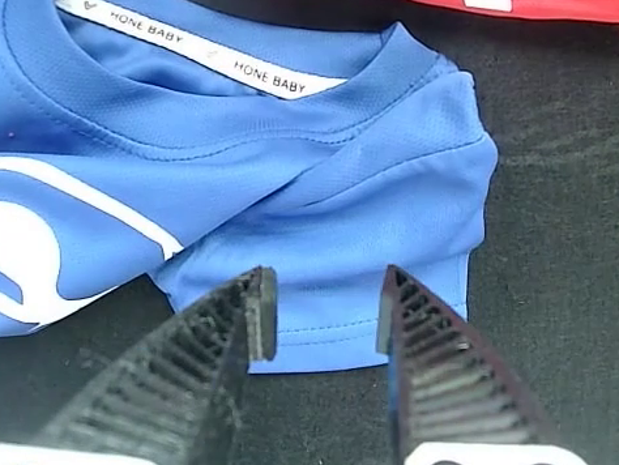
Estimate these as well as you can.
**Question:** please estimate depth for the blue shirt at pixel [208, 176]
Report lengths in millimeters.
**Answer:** 183 mm

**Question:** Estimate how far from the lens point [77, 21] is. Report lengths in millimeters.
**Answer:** 190 mm

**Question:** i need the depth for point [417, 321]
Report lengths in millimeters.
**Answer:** 113 mm

